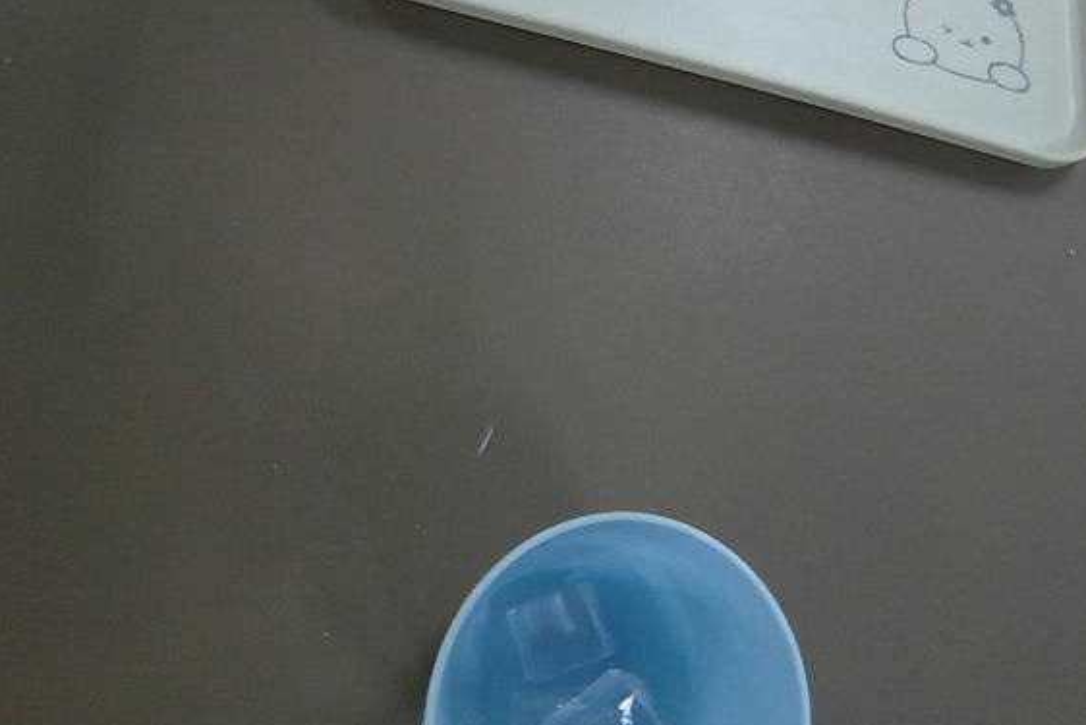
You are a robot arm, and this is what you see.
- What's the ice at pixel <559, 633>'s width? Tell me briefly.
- Around 2.4 cm, I'd say.
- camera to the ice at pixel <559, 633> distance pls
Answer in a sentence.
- The camera is 24.4 cm from the ice at pixel <559, 633>.
